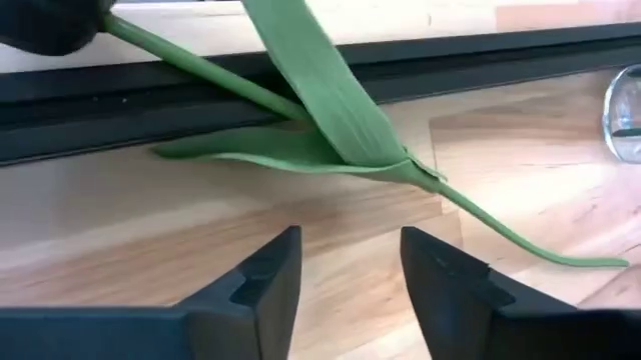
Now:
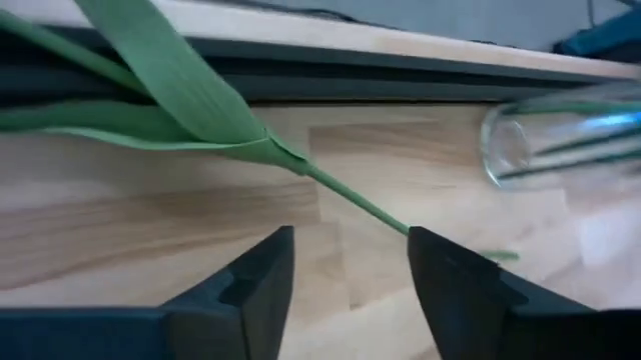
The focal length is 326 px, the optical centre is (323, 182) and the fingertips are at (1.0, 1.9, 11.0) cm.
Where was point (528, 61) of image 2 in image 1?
out of view
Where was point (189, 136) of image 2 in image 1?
[341, 161]
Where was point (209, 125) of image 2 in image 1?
[361, 150]
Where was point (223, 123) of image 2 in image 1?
[373, 148]
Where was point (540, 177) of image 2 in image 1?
out of view
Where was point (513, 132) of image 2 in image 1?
[636, 96]
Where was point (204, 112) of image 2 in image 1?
[359, 139]
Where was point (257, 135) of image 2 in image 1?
[399, 157]
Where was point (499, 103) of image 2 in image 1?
[624, 66]
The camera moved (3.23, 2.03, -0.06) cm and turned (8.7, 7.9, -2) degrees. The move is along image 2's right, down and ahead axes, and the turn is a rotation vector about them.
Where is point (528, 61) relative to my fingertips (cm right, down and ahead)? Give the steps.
Same point in image 1: out of view, so can't triangulate
Estimated depth ≈ 21.3 cm
Right of the camera ≈ 13.6 cm
Down from the camera ≈ -8.1 cm
From the fingertips = (right, down, depth) - fingertips = (13.6, -8.1, 21.3) - (1.0, 1.9, 11.0) = (12.6, -10.0, 10.3) cm
If I closed now, would that point be between the fingertips? no
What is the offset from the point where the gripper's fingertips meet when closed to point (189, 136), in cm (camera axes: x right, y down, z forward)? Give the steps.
Same point in image 1: (341, 161)
Lens distortion: small
Corrected for the turn = (341, 161) rotated by (-8.7, -7.9, 2) degrees = (296, 211)
Shift in x = 296 - 189 = 107 px
Pixels from centre = 296 - 323 = -27 px
Depth = (focal length × move right - pixels from centre × move ahead) / shift = (326 × 3.23 - (-27) × (-0.06)) / 107 = (1052.98 - 1.62) / 107 = 1051.36 / 107 = 9.8 cm
Right of the camera = (x - centre x) × depth / focal length = (189 - 323) × 9.8 / 326 = -4.0 cm
Down from the camera = (y - centre y) × depth / focal length = (136 - 182) × 9.8 / 326 = -1.4 cm
From the fingertips = (right, down, depth) - fingertips = (-4.0, -1.4, 9.8) - (1.0, 1.9, 11.0) = (-5.0, -3.3, -1.2) cm
If I closed now, would that point be between the fingertips? no
